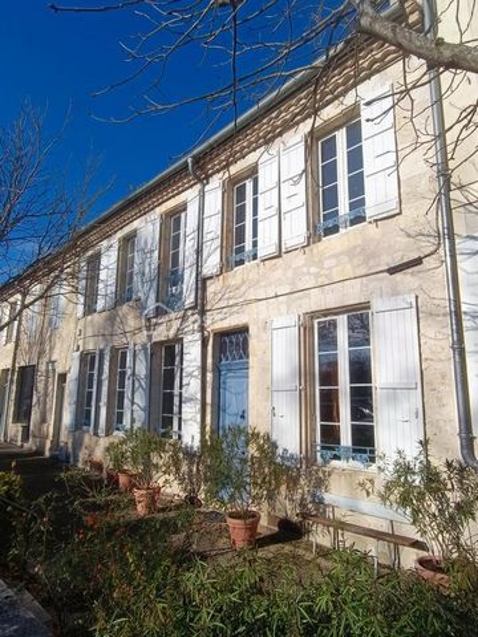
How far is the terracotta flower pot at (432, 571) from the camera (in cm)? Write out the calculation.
Endpoints: (415, 561), (449, 579)
Actual size ≈ 33.2 cm
Size in pixels = √((449 - 415)² + (579 - 561)²) = 38 px
Focal length ≈ 460 px
Distance = focal length · actual size / size in pixels = 460 · 33.2 / 38 = 401.9 cm
